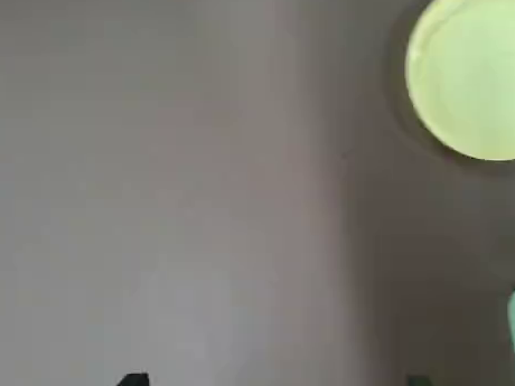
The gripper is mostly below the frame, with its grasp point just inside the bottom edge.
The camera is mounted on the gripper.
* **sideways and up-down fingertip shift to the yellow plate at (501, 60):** Right: 207 mm, up: 199 mm.
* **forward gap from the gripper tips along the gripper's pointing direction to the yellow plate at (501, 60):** 321 mm.
